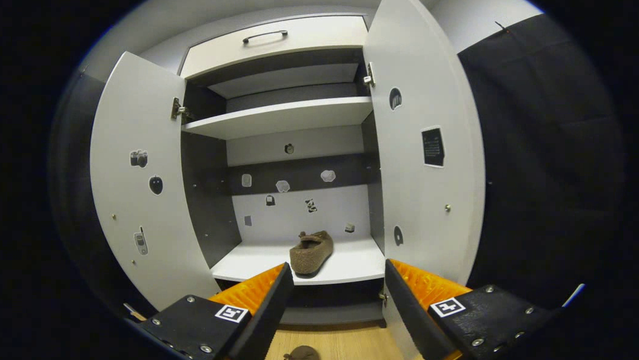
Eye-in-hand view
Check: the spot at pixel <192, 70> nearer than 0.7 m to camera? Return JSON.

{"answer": true}

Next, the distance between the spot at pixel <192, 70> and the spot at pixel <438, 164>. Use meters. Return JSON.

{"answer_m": 0.611}

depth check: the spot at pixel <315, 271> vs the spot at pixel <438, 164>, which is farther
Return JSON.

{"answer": "spot at pixel <315, 271>"}

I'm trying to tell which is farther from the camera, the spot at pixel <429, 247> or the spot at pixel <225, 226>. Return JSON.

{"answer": "spot at pixel <225, 226>"}

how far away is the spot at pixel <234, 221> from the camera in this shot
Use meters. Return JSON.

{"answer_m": 0.657}

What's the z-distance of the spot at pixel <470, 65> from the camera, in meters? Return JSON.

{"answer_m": 0.649}

